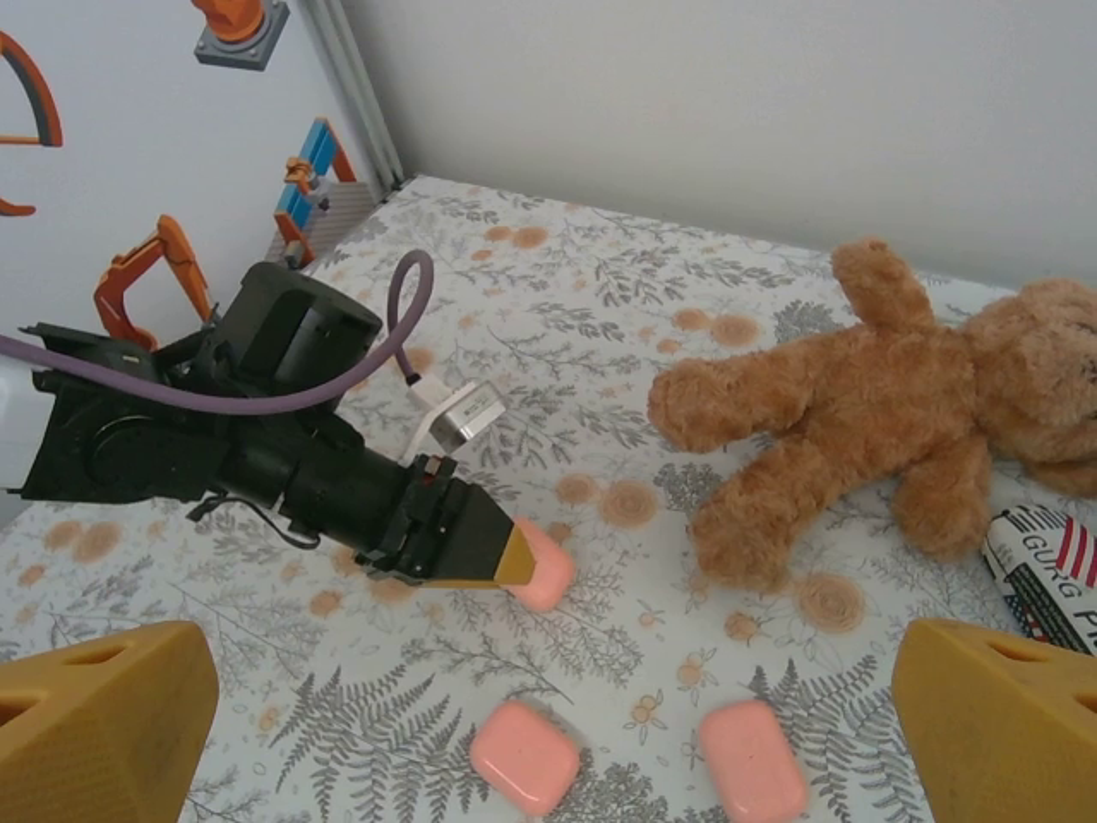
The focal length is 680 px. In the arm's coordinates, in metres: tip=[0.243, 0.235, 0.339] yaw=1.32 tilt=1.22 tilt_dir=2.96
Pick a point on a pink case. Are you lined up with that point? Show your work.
Pink case: pixel (760, 780)
Going straight down, the gripper lands: below the image
Offset right in the image ≈ 0.048 m
Offset up in the image ≈ 0.056 m
Image right, in the arm's axes = (cos(yaw), sin(yaw)) = (cos(1.32), sin(1.32)) = (0.248, 0.969)
Image up, in the arm's axes = (-sin(yaw), cos(yaw)) = (-0.969, 0.248)
Move = offset right × image right + offset up × image up = 0.048 × (0.248, 0.969) + 0.056 × (-0.969, 0.248) = (-0.042, 0.060) m
Target = tip + move = (0.243, 0.235) + (-0.042, 0.060) = (0.201, 0.295) m
Length of the move = √((-0.042)² + 0.060²) = 0.073 m
Lined up (within 0.02 m)? 0.073 ≥ 0.02, so no
